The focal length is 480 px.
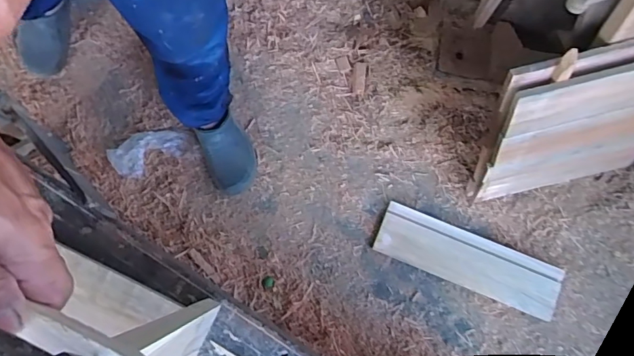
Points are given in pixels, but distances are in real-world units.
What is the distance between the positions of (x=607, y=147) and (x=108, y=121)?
3.536 feet

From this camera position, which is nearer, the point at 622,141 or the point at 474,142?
the point at 622,141

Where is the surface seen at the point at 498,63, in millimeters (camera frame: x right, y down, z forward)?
(393, -249, 1043)

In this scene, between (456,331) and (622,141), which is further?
(456,331)

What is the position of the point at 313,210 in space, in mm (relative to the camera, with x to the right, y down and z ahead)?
(-7, 75, 1114)

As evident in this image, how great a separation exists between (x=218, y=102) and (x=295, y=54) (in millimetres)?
278

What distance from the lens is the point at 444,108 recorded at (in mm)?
1128

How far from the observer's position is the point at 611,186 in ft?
3.641

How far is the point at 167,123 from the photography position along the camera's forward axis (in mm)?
1120

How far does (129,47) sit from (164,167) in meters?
0.312

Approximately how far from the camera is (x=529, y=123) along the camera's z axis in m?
0.846

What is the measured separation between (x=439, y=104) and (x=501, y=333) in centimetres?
53.6

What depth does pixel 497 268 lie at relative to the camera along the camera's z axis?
108.7 centimetres

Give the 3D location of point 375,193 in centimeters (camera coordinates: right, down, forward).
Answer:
(13.7, 3.6, 112.4)

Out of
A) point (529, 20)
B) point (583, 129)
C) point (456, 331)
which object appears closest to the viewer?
point (583, 129)

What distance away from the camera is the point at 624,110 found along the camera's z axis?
824mm

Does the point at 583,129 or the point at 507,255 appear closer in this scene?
the point at 583,129

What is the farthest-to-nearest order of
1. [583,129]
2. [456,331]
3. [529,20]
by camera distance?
[456,331]
[529,20]
[583,129]

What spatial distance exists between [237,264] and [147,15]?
2.049ft

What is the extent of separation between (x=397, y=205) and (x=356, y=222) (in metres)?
0.103

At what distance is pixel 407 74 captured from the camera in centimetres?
116.3

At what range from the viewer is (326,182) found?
1.124m

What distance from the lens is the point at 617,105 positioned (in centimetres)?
81.3
